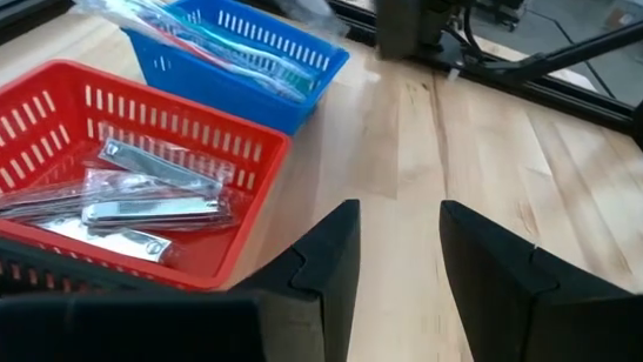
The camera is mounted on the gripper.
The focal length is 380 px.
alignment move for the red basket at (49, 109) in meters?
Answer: left by 0.202 meters, up by 0.003 meters
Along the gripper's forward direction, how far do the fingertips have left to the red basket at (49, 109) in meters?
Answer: 0.125 meters
